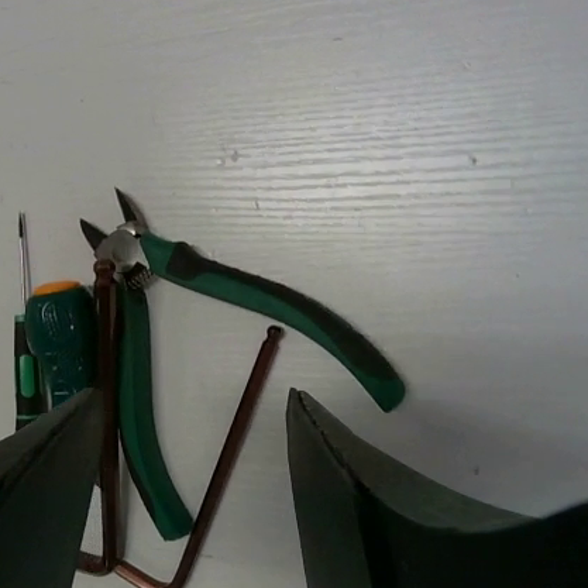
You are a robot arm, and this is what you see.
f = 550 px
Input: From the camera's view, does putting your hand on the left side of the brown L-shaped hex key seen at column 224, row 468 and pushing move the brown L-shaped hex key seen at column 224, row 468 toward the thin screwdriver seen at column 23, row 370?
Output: No
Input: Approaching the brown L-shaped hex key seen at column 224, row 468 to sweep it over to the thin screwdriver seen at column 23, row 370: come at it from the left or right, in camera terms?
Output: Right
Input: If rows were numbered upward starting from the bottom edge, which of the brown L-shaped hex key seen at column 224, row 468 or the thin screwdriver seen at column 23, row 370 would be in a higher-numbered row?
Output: The thin screwdriver
